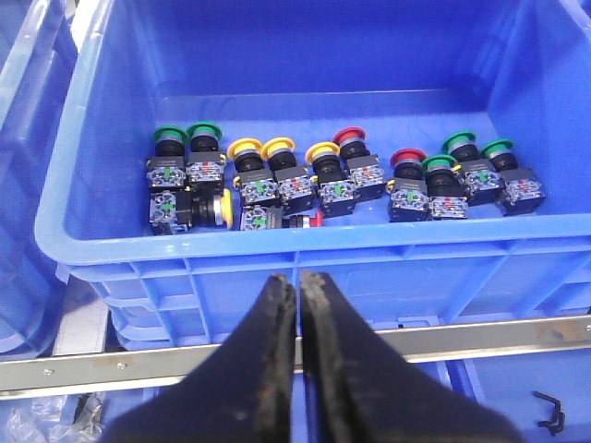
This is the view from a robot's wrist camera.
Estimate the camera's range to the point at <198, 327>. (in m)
approximately 0.350 meters
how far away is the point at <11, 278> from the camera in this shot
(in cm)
approximately 31.9 centimeters
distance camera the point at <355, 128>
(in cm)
approximately 48.8 centimeters
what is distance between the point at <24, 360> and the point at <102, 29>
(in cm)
approximately 26.0 centimeters
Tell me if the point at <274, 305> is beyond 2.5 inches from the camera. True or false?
true
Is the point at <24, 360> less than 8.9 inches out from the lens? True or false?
false
